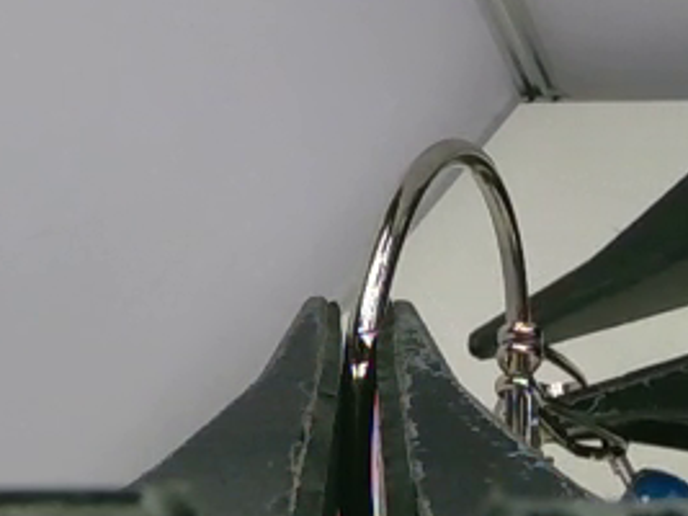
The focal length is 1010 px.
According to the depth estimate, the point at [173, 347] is 79.2 cm from the camera.
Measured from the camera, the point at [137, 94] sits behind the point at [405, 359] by 62.7 cm.
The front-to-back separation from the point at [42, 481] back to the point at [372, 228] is 18.2 cm.
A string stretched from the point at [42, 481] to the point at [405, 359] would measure 66.4 cm.
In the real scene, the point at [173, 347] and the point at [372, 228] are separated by 22.0 cm, point to point.
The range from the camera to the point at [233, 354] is 83.0 cm.
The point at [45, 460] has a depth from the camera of 73.2 cm.
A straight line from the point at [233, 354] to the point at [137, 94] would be 22.4 cm long.
